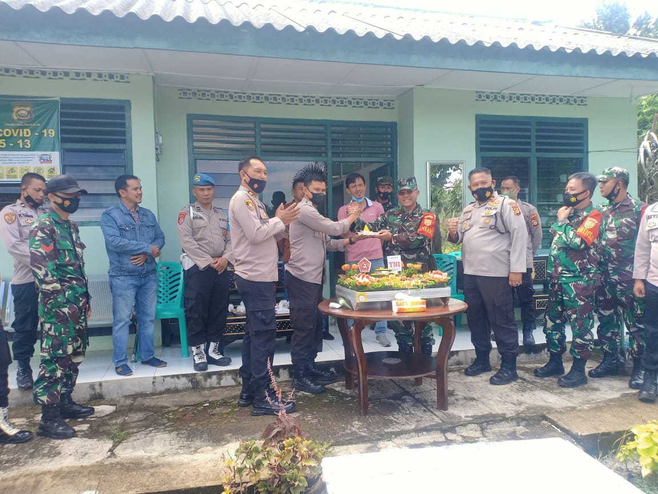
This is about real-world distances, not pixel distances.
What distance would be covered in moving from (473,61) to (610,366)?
3.51 meters

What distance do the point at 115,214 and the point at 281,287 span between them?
2083 millimetres

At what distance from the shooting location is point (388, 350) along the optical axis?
4.57 meters

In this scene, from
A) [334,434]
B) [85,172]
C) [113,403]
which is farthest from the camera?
[85,172]

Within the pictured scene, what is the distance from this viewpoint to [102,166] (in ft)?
17.2

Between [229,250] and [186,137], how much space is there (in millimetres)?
1894

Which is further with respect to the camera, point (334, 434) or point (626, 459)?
point (334, 434)

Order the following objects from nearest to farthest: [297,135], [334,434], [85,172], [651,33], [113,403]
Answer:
[334,434], [113,403], [85,172], [297,135], [651,33]

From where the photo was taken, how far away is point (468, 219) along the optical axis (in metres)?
4.67

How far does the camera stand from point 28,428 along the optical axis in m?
3.61

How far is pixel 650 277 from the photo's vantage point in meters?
3.85

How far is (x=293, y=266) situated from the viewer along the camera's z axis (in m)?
4.13

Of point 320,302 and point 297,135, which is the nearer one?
point 320,302

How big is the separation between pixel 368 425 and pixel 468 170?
4006mm

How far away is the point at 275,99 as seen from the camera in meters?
6.14

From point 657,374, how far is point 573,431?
132cm

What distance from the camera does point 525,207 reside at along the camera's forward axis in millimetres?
5477

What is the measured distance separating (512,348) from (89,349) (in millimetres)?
4605

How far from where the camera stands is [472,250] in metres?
4.50

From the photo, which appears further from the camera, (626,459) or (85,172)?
(85,172)

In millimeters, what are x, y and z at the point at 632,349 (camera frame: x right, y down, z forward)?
(2885, 971, 4352)

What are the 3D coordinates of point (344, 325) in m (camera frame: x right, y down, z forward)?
(0.14, 0.70, 4.09)

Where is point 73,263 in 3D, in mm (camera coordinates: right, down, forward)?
(-2021, 133, 3613)
